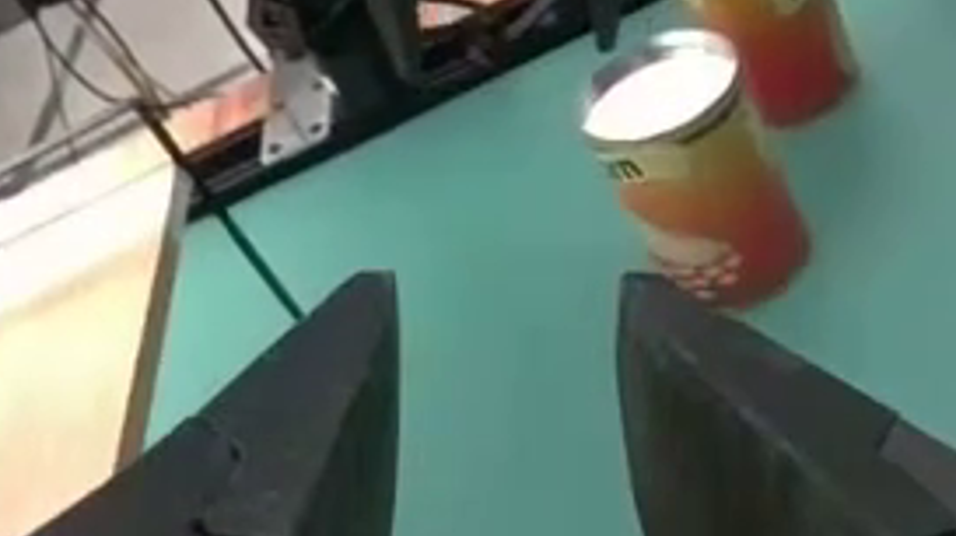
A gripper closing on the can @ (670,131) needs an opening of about 0.058 meters.
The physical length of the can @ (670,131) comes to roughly 0.115 meters.
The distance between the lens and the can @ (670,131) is 0.425 meters.
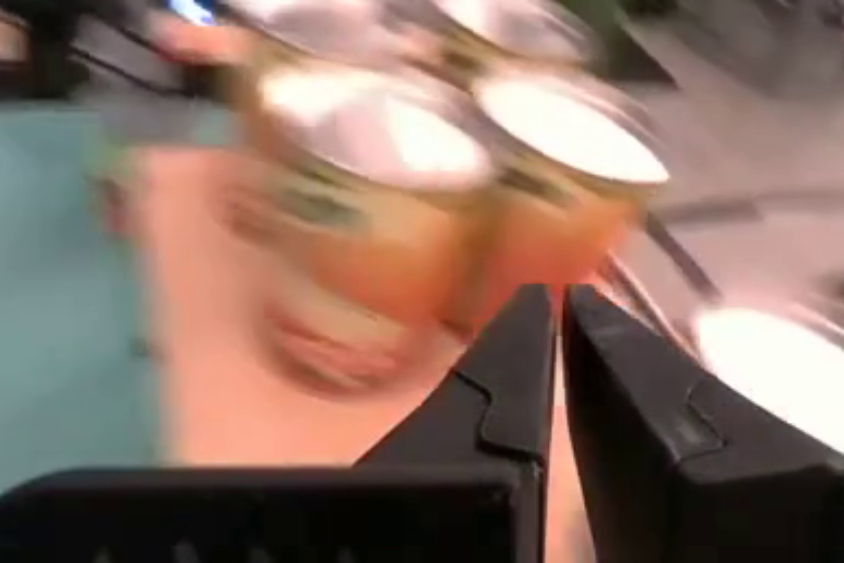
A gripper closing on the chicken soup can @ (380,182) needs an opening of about 0.069 meters.
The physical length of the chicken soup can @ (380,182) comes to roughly 0.108 meters.
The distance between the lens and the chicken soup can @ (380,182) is 0.198 meters.
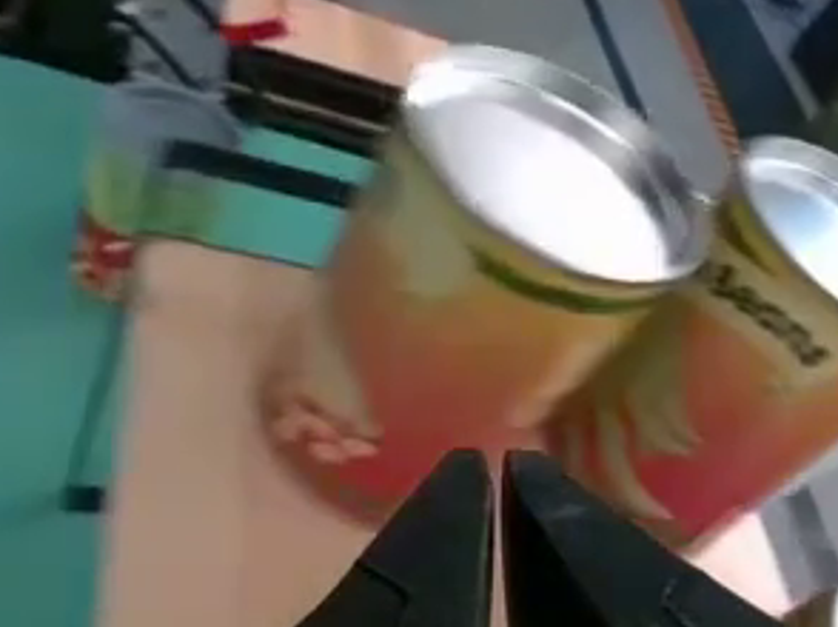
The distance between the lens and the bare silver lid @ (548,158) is 0.185 meters.
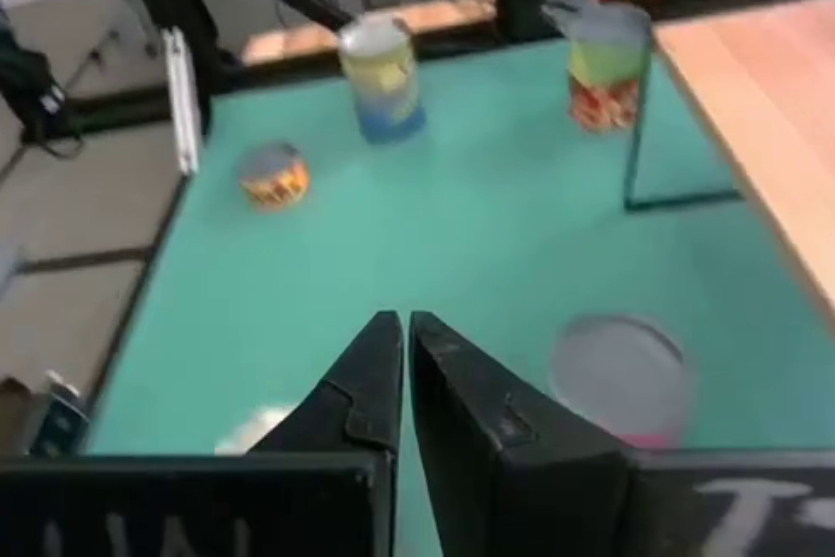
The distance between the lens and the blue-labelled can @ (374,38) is 0.509 meters.
